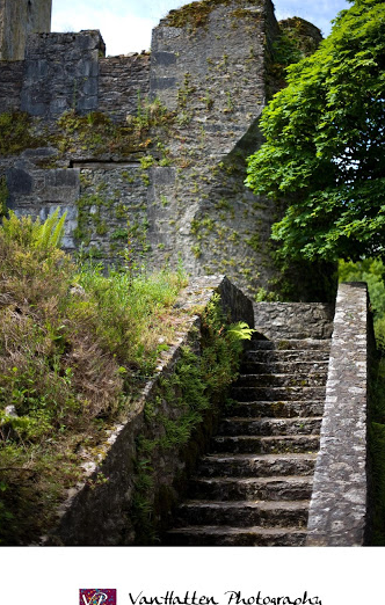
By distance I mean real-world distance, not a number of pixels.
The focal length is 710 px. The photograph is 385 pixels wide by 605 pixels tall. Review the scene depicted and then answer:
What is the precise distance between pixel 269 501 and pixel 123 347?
180cm

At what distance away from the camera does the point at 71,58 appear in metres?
13.1

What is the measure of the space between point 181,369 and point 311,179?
5.02 meters

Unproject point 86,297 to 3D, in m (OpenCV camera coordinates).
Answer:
(-0.99, -0.05, 6.60)

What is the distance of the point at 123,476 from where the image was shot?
5.14 meters

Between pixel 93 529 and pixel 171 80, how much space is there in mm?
9857

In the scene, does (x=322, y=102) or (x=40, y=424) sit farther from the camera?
(x=322, y=102)

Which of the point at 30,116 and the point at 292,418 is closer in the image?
the point at 292,418

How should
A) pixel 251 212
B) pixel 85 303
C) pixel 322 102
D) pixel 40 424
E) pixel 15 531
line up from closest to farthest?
pixel 15 531 → pixel 40 424 → pixel 85 303 → pixel 322 102 → pixel 251 212

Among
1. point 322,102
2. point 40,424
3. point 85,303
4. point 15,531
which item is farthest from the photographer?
point 322,102

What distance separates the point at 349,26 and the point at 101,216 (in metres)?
5.36

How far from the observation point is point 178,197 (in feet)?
40.7

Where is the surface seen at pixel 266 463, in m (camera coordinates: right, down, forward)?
(0.66, 1.44, 6.38)

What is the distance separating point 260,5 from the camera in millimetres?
12551

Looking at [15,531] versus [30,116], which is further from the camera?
[30,116]

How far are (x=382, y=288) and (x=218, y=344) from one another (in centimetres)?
1067

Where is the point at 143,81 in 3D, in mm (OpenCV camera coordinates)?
(-912, -4085, 12918)

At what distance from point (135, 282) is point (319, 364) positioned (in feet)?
8.01

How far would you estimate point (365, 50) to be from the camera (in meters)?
9.46

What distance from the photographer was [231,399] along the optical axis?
7.63 m

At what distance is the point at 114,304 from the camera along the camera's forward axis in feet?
22.7

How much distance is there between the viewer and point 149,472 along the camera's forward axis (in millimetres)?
5575

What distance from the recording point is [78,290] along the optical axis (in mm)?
6876
